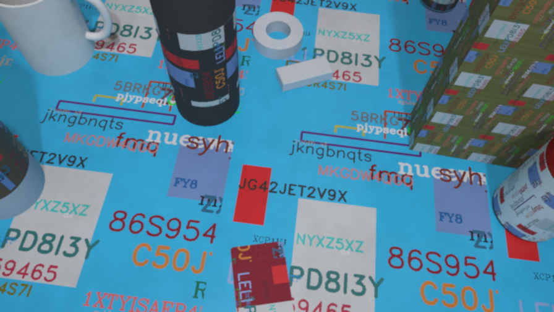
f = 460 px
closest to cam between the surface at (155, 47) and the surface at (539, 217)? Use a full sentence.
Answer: For the surface at (155, 47) versus the surface at (539, 217), closer to the camera is the surface at (539, 217).
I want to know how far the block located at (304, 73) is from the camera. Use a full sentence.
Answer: In this image, the depth of the block located at (304, 73) is roughly 555 mm.
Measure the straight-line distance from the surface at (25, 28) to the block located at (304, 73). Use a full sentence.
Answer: distance from the surface at (25, 28) to the block located at (304, 73) is roughly 311 mm
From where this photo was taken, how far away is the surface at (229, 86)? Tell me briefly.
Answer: The surface at (229, 86) sits 485 mm from the camera.
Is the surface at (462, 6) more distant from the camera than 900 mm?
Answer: No.
